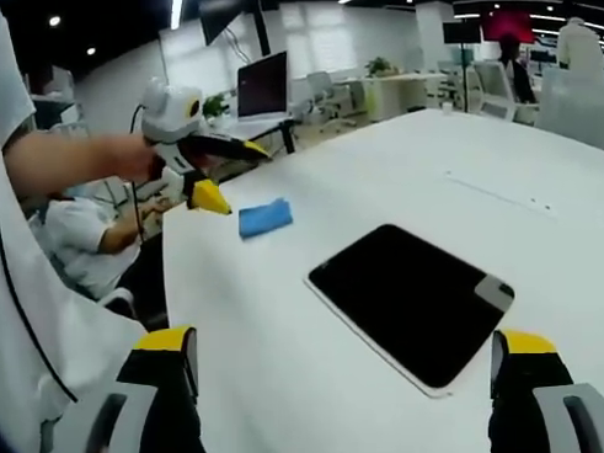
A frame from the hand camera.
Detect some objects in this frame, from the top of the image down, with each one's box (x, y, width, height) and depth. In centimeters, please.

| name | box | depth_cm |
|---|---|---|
| black computer monitor | [443, 20, 38, 24] | 269.3 |
| black computer monitor | [237, 52, 51, 65] | 84.2 |
| green potted plant | [365, 57, 31, 21] | 388.8 |
| white office chair | [472, 60, 45, 62] | 163.5 |
| white office chair | [306, 71, 51, 61] | 421.4 |
| green potted plant | [203, 94, 26, 25] | 247.1 |
| blue cloth | [239, 198, 54, 41] | 48.3 |
| black tablet | [308, 224, 206, 172] | 25.8 |

